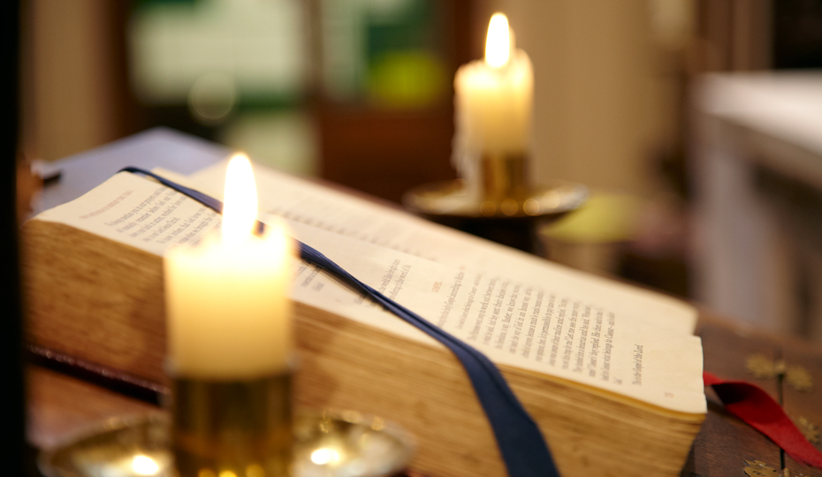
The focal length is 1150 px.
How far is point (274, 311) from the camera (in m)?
0.35
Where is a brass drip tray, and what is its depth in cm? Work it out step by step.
Pixel: (509, 208)
Edge pixels: (403, 202), (587, 197)
Span in the image = √((587 − 403)² + (202 − 197)²) = 184 px
True span ≈ 10.1 cm
Depth = focal length × true span ÷ span in the image = 1150 × 10.1 ÷ 184 = 63.1 cm
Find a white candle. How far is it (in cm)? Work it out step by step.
Pixel: (230, 294)
Edge pixels: (219, 377), (246, 158)
Span in the image = √((246 − 219)² + (377 − 158)²) = 221 px
True span ≈ 6.6 cm
Depth = focal length × true span ÷ span in the image = 1150 × 6.6 ÷ 221 = 34.3 cm
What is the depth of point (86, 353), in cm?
43.2
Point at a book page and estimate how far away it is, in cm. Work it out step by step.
Pixel: (438, 299)
Edge pixels: (41, 215), (698, 374)
Span in the image = √((698 − 41)² + (374 − 215)²) = 676 px
True span ≈ 25.9 cm
Depth = focal length × true span ÷ span in the image = 1150 × 25.9 ÷ 676 = 44.1 cm
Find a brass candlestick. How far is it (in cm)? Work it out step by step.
Pixel: (498, 202)
Edge pixels: (403, 202), (583, 202)
Span in the image = 583 − 403 = 180 px
True span ≈ 9.7 cm
Depth = focal length × true span ÷ span in the image = 1150 × 9.7 ÷ 180 = 62.0 cm
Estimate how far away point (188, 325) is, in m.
0.35
